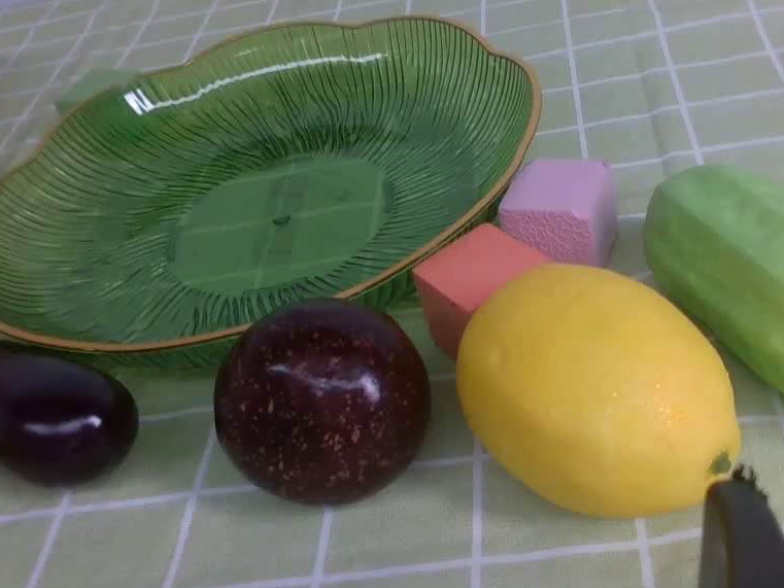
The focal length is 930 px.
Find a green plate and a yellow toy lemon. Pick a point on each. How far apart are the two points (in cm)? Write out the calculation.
Green plate: pixel (247, 185), depth ≈ 47.2 cm
Yellow toy lemon: pixel (591, 371), depth ≈ 25.6 cm
Offset across the image ≈ 16.8 cm
Depth offset = 47.2 − 25.6 = 21.6 cm
Distance = √(offset across the image² + depth offset²) = √(16.8² + 21.6²) = 27.4 cm
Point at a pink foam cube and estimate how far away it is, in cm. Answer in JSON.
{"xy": [559, 201], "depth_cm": 35.1}
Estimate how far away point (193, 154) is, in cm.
48.3
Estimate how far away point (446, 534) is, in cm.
29.0
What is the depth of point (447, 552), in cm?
28.4
